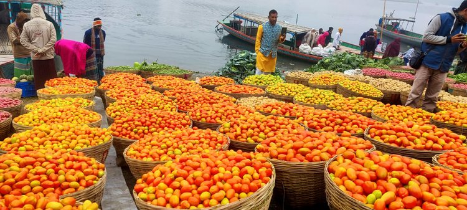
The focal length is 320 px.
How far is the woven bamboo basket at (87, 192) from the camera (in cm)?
253.3
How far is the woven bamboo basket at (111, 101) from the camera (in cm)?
539.8
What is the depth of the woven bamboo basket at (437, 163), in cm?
282.6
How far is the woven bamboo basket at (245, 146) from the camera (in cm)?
356.2
